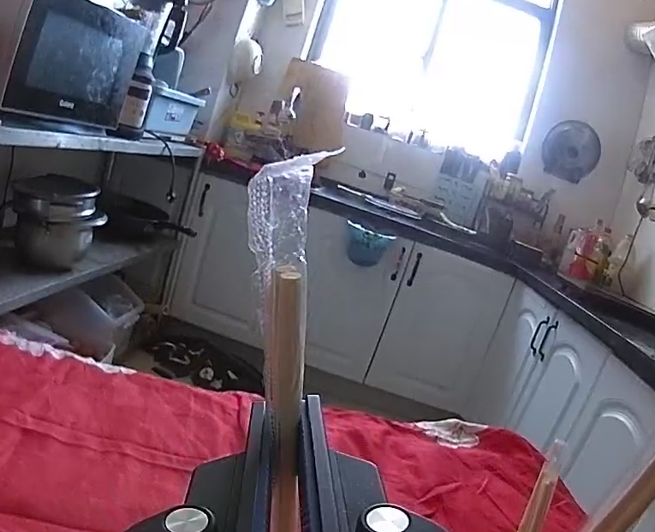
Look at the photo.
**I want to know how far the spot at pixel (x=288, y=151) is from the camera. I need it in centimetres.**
~226.4 centimetres

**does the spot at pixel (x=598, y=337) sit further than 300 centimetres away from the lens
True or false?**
false

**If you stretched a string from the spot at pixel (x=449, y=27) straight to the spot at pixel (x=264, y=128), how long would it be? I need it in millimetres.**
~1056 millimetres

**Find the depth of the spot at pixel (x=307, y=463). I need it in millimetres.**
~94 millimetres

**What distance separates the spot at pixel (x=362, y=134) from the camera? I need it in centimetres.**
~240.0 centimetres

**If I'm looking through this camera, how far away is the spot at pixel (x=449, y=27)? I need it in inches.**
~93.1 inches

